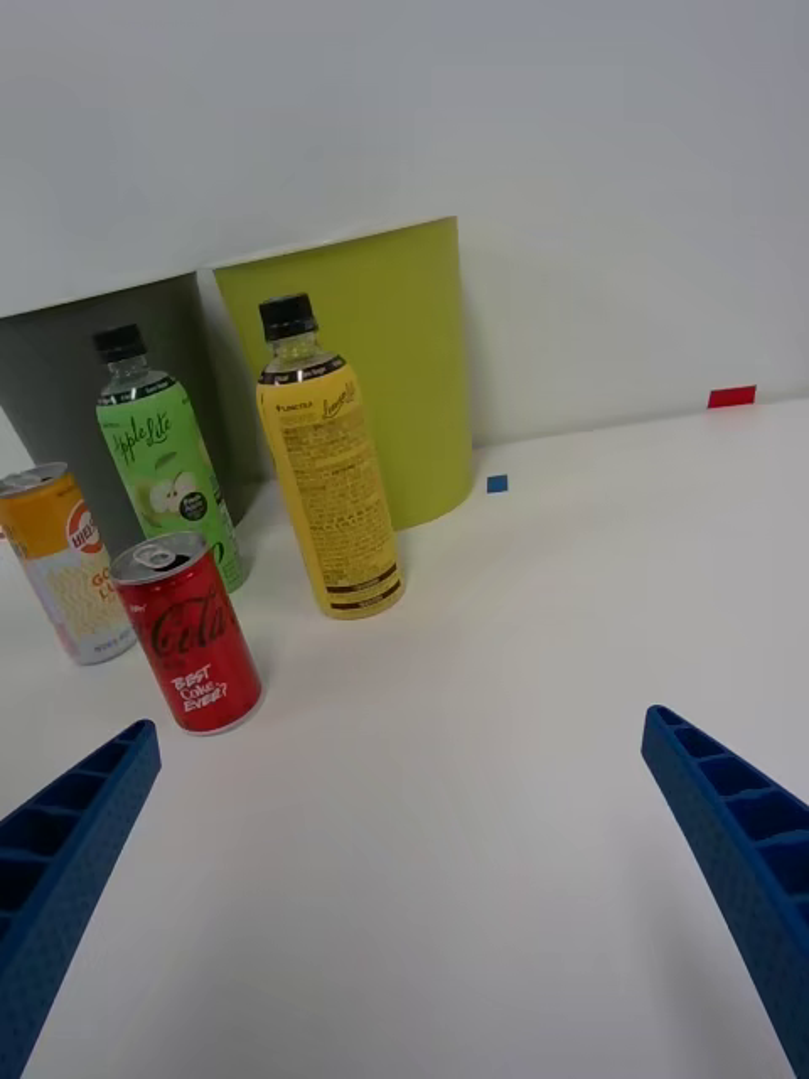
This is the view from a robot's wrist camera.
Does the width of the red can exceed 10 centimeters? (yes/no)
No.
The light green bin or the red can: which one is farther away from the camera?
The light green bin.
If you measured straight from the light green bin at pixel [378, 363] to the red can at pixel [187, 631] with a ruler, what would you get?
24.8 centimeters.
